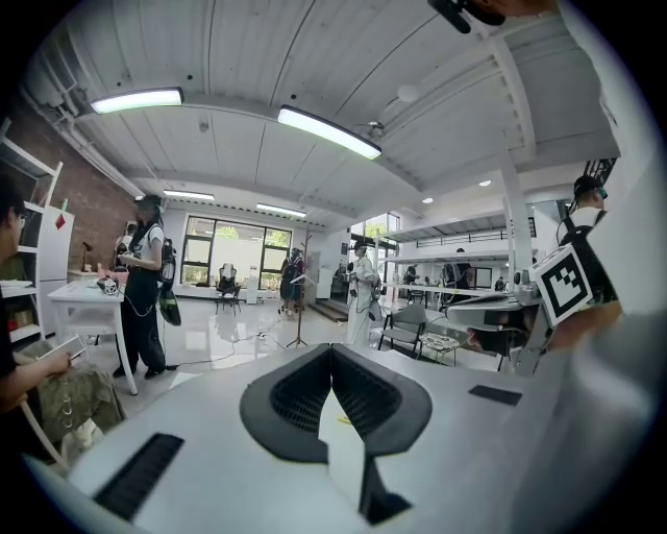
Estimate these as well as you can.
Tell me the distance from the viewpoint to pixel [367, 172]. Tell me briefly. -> Roughly 247 cm.
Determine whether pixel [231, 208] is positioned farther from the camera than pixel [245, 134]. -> yes
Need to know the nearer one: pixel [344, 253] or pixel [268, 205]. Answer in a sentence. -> It looks like pixel [268, 205] is nearer.
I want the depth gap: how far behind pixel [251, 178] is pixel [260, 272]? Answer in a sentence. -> My estimate is 207 cm.
